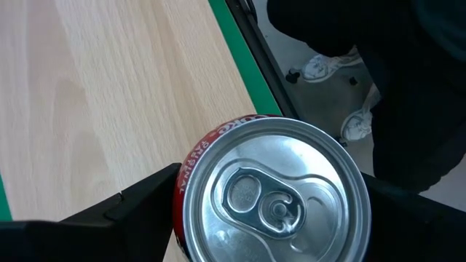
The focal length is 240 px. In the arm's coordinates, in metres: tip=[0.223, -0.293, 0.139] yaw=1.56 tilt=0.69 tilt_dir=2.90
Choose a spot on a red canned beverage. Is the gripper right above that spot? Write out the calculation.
Red canned beverage: at (273, 192)
Where the gripper would land: (256, 174)
Gap right in the image ≈ -0.002 m
Gap up in the image ≈ -0.010 m
Image right, in the arm's axes = (cos(yaw), sin(yaw)) = (cos(1.56), sin(1.56)) = (0.011, 1.000)
Image up, in the arm's axes = (-sin(yaw), cos(yaw)) = (-1.000, 0.011)
Move = gap right × image right + gap up × image up = -0.002 × (0.011, 1.000) + (-0.010) × (-1.000, 0.011) = (0.010, -0.002) m
Goal = tip + move = (0.223, -0.293) + (0.010, -0.002) = (0.233, -0.295) m
Distance to move = √(0.010² + (-0.002)²) = 0.010 m
Lined up (within 0.02 m)? 0.010 < 0.02, so yes
